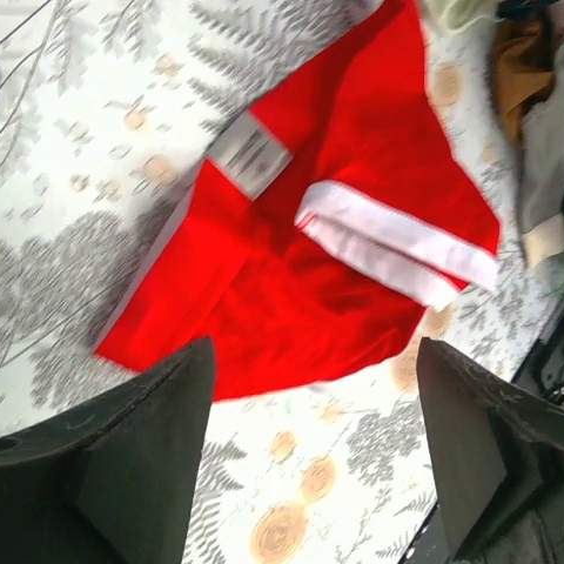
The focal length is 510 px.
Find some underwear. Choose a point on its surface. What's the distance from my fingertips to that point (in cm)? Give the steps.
Where the fingertips would meet: pixel (318, 351), depth ≈ 14.9 cm
Underwear: pixel (328, 235), depth ≈ 27.3 cm
Forward = object depth - fingertip depth = 27.3 - 14.9 = 12.4 cm
Right of the fingertips ≈ 0.4 cm
Down from the fingertips ≈ -4.7 cm
Total distance = √(forward² + right² + down²) = √(12.4² + 0.4² + (-4.7)²) = 13.3 cm
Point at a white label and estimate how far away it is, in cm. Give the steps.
Location: (248, 155)
Opposite edges: (224, 131), (273, 179)
Apparent span = √((273 - 224)² + (179 - 131)²) = 69 px
True span ≈ 3.6 cm
Distance = focal length · true span / apparent span = 510 · 3.6 / 69 = 26.6 cm
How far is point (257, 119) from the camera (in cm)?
27.3
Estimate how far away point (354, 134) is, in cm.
28.0
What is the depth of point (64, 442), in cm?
7.1
